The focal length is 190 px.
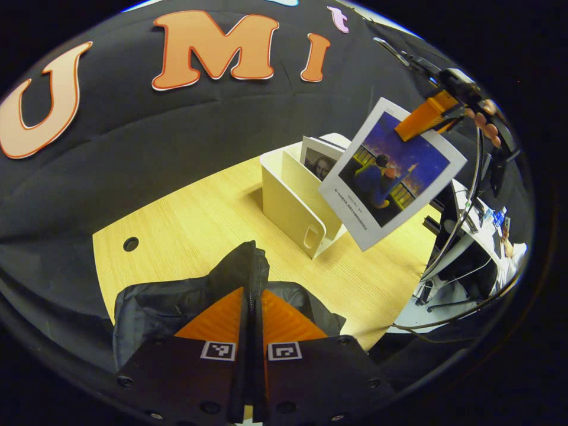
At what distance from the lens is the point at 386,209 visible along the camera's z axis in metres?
0.248

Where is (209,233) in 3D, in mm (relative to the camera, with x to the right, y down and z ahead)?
(-195, 61, 464)

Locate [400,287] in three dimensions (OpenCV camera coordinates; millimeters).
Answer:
(334, 222, 414)

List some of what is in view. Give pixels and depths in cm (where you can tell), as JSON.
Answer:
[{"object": "wooden table", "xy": [199, 219], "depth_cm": 49.2}, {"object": "book", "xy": [392, 171], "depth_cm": 23.3}, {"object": "black schoolbag", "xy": [170, 305]}]

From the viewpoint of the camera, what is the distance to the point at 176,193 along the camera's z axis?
21.75 inches

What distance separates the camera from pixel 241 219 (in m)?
0.514

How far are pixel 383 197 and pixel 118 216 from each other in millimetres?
698

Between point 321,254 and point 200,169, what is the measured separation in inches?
18.81

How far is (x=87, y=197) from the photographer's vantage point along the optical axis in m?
0.304

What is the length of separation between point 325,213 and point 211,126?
0.421 metres

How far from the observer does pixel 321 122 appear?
32.09 inches

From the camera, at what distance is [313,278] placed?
0.415m

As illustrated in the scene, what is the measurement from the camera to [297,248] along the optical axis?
0.473 meters

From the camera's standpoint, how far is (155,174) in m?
0.449

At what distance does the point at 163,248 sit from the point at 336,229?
1.485 feet

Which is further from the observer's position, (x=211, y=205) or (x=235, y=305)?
(x=211, y=205)

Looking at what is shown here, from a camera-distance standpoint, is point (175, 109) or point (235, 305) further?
point (175, 109)

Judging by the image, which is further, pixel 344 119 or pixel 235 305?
pixel 344 119
